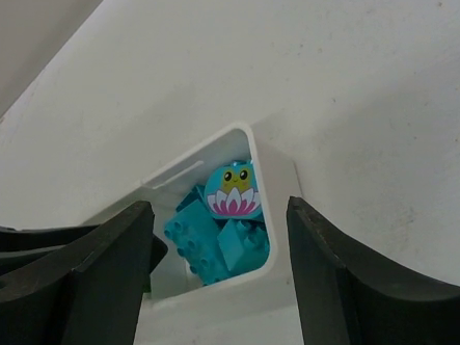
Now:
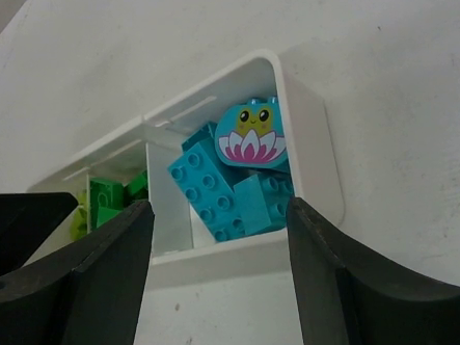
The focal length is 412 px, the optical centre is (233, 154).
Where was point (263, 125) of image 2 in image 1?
[243, 183]
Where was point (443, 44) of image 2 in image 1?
[383, 110]
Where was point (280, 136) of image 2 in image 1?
[257, 192]
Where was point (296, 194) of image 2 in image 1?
[269, 238]
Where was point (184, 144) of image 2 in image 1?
[178, 204]
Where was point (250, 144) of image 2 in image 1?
[234, 200]
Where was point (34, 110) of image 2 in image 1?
[39, 180]
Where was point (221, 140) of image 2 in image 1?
[209, 198]
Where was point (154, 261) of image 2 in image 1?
[153, 307]
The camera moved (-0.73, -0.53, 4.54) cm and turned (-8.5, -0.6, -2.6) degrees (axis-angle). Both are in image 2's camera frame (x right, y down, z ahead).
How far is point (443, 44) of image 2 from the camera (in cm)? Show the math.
In image 1: (383, 110)
Lens distortion: small
With the camera's turn undone = (383, 110) rotated by (8.5, 0.6, 2.6) degrees = (395, 54)
Parallax in x = 395 - 443 = -48 px
Pixels from centre = 395 - 233 = 162 px
Depth = (focal length * move right - pixels from centre * move ahead) / parallax = (412 * (-0.73) - 162 * 4.54) / (-48) = (-300.76 - 735.48) / (-48) = -1036.24 / (-48) = 21.6 cm
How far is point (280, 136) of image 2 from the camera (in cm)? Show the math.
In image 1: (257, 192)
Lens distortion: small
With the camera's turn undone = (257, 192) rotated by (8.5, 0.6, 2.6) degrees = (261, 132)
Parallax in x = 261 - 280 = -19 px
Pixels from centre = 261 - 233 = 28 px
Depth = (focal length * move right - pixels from centre * move ahead) / parallax = (412 * (-0.73) - 28 * 4.54) / (-19) = (-300.76 - 127.12) / (-19) = -427.88 / (-19) = 22.5 cm
